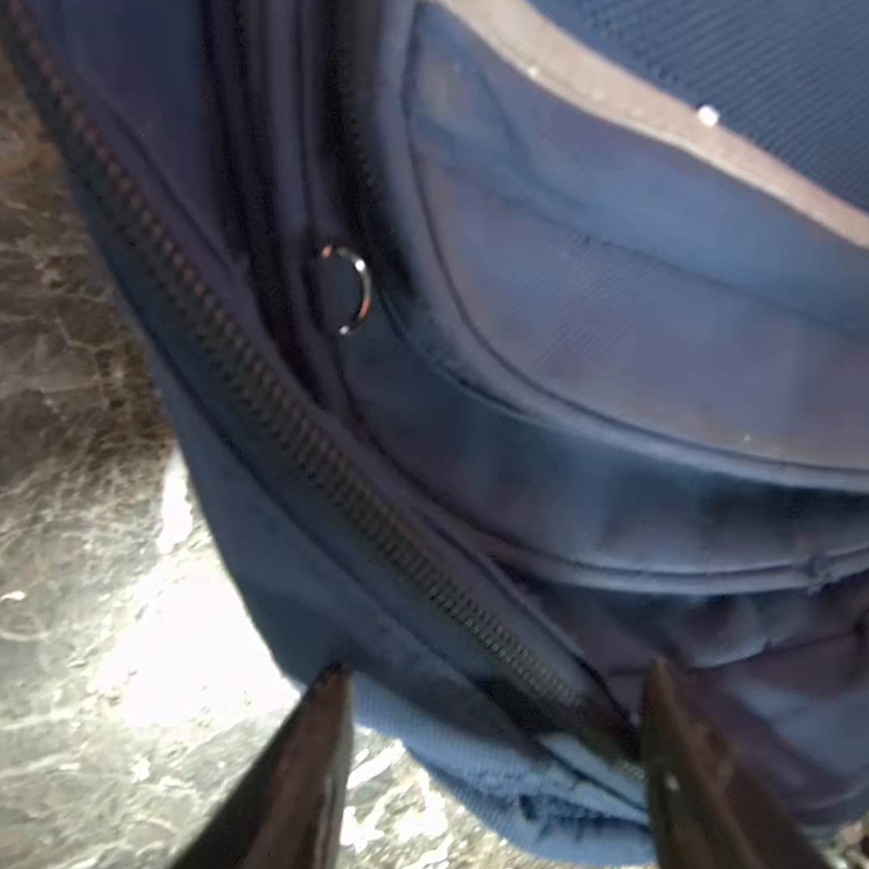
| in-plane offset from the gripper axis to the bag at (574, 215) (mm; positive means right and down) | [14, -70] |
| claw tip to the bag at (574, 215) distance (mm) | 78 |
